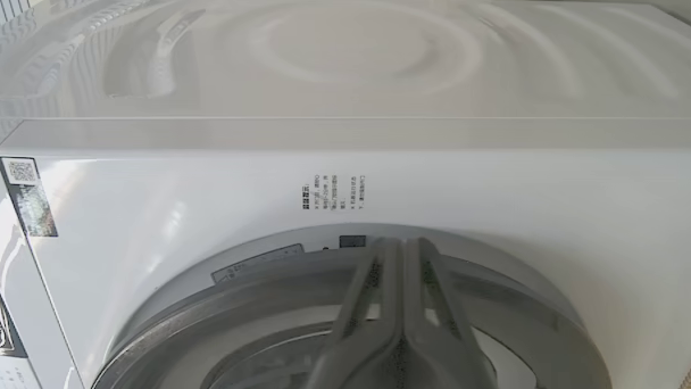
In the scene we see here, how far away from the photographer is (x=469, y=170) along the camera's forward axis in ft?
1.34

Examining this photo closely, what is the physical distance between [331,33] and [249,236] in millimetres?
286

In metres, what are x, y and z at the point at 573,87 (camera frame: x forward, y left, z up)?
(0.503, -0.209, 0.100)

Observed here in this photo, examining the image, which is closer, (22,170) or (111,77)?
(22,170)

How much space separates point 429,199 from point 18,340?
37.7 centimetres

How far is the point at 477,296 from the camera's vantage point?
0.41 m

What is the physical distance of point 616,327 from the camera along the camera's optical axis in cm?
48.6

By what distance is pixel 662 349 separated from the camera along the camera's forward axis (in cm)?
50.3

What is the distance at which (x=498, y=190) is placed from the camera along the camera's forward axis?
41.6 cm

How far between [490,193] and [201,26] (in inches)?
15.25

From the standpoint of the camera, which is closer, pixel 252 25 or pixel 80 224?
pixel 80 224

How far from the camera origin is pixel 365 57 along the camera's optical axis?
0.56 m

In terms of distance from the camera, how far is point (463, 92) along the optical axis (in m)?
0.49

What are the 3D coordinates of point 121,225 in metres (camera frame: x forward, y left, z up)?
(0.423, 0.167, -0.023)

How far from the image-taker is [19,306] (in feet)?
1.56

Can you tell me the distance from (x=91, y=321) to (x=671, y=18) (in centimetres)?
78.5

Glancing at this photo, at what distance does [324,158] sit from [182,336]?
166mm

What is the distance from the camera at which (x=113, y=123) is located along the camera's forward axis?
44.2 cm

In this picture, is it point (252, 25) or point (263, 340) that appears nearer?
point (263, 340)

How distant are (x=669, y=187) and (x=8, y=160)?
49.1 cm

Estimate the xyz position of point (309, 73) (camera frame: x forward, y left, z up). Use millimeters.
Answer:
(522, 34, 112)
